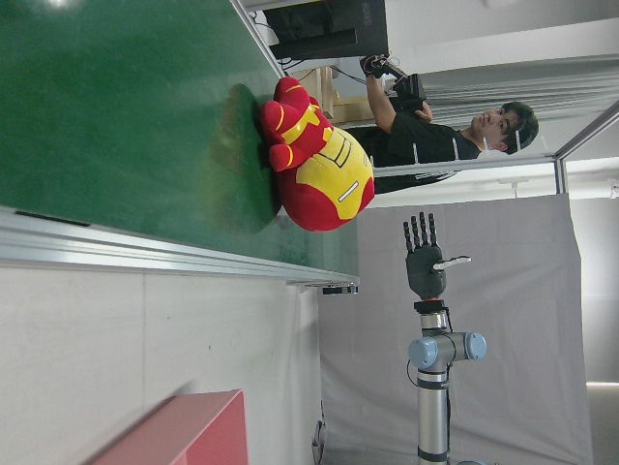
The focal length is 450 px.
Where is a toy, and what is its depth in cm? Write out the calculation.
Location: (321, 165)
Edge pixels: (277, 187), (338, 127)
Size in pixels = sqrt((338 - 277)**2 + (187 - 127)**2) = 86 px
Real size ~ 10.4 cm
Distance = focal length * real size / size in pixels = 450 * 10.4 / 86 = 54.4 cm
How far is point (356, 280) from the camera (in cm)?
136.3
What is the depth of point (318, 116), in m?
0.53
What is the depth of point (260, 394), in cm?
104.1
